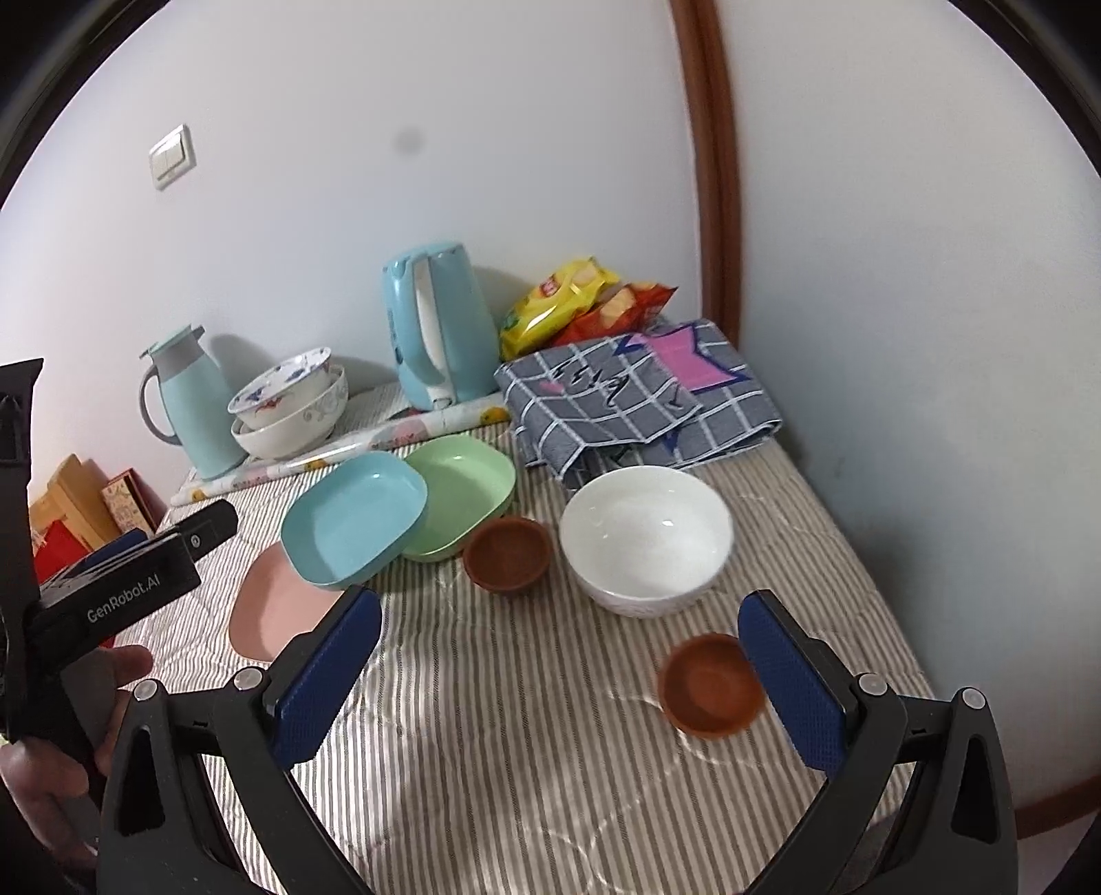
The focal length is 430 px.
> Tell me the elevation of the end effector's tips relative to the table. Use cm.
Approximately 18.2 cm
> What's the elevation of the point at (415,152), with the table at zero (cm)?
Approximately 34.4 cm
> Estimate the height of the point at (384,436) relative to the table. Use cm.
Approximately 2.3 cm
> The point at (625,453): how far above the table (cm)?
Approximately 1.5 cm
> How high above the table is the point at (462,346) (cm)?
Approximately 8.7 cm
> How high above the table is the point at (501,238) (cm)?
Approximately 18.0 cm
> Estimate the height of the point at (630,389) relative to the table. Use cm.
Approximately 4.5 cm
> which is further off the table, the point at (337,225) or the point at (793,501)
The point at (337,225)
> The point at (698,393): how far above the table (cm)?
Approximately 3.9 cm
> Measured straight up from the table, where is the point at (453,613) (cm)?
Approximately 0.0 cm
